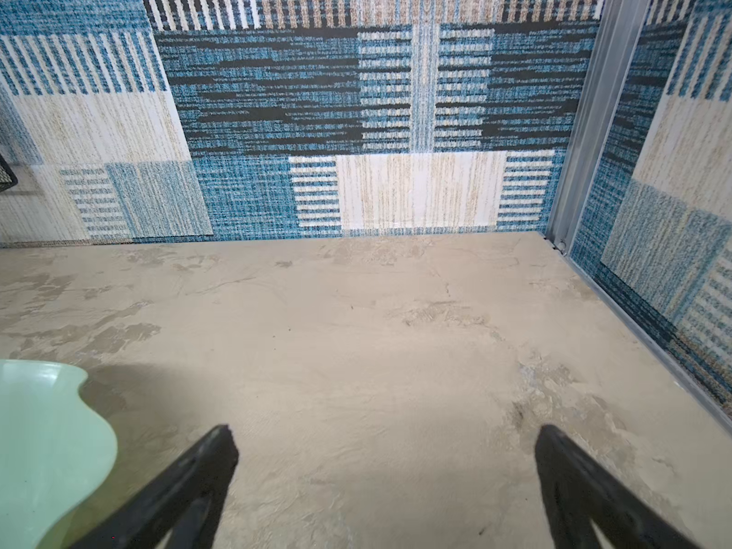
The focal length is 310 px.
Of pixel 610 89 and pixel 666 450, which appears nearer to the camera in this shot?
pixel 666 450

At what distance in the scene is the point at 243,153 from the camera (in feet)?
1.516

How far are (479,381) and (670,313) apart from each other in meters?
0.246

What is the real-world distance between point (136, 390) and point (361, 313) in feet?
0.662

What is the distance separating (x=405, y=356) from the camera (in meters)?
0.280

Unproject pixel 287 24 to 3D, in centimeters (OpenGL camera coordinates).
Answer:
(-9.5, 28.9, -38.4)

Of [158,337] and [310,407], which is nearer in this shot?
[310,407]

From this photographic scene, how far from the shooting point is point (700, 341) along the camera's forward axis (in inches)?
11.14

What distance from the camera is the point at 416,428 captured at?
0.225 metres

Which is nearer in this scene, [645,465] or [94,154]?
[645,465]

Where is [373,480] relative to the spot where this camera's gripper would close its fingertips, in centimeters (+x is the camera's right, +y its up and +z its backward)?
(0.1, -7.4, -10.5)

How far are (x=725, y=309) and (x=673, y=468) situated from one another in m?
0.169

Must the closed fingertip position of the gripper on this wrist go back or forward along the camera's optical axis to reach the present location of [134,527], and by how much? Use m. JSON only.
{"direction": "back", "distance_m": 0.031}

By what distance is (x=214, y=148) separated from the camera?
18.17 inches

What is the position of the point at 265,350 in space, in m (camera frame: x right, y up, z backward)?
(-0.093, -0.067, -0.297)

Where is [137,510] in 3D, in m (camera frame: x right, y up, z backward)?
(-0.046, -0.045, -0.067)

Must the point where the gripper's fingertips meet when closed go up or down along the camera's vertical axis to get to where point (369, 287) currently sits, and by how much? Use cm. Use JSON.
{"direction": "up", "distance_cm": 3.5}

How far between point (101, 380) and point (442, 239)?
0.405 meters

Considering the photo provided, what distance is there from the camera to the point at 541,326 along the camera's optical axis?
0.986 feet

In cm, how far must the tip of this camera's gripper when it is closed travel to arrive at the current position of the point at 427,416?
15.3

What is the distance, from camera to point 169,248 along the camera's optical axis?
47.0cm

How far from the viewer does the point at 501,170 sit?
459 millimetres

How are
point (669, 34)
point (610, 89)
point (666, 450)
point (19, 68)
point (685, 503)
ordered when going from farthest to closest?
1. point (19, 68)
2. point (610, 89)
3. point (669, 34)
4. point (666, 450)
5. point (685, 503)

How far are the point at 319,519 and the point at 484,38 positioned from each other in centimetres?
49.2

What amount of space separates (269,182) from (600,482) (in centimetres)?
49.3

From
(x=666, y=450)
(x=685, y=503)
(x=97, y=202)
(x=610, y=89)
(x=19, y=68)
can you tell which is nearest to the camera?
(x=685, y=503)

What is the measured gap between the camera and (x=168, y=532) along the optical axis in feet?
0.238
